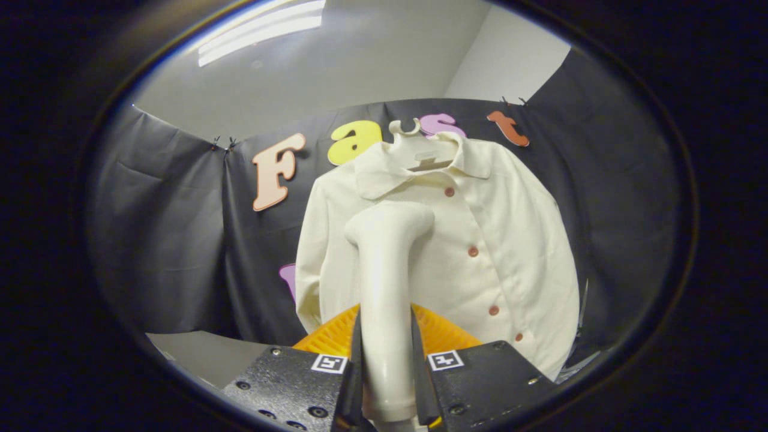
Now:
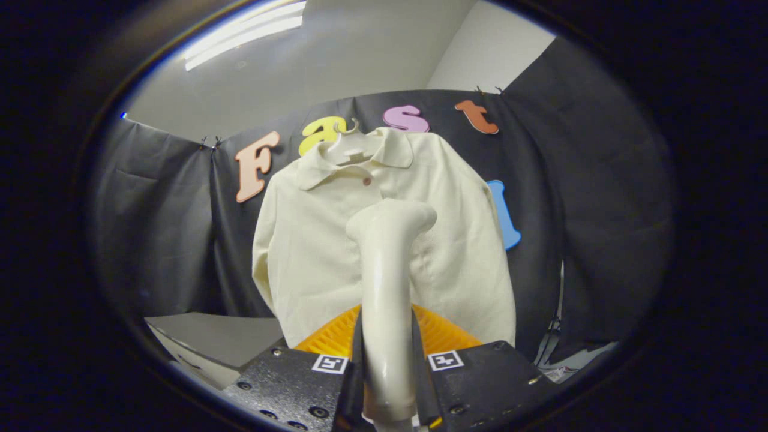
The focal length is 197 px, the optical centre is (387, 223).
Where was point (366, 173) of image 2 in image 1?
[450, 182]
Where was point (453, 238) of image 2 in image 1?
[537, 256]
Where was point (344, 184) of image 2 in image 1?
[421, 194]
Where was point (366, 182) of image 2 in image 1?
[448, 193]
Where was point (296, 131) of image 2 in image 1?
[323, 134]
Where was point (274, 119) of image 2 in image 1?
[295, 121]
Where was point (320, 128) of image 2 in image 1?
[352, 132]
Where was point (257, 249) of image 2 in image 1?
[304, 276]
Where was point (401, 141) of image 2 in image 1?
[473, 149]
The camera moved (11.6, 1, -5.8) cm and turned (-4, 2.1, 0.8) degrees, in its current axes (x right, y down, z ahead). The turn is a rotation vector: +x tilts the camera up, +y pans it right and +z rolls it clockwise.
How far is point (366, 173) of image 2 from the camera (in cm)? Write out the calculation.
In image 1: (450, 182)
Lens distortion: too large to triangulate
Depth by eye ≈ 32.8 cm
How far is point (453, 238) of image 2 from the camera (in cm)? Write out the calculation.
In image 1: (537, 256)
Lens distortion: too large to triangulate
Depth by eye ≈ 30.4 cm
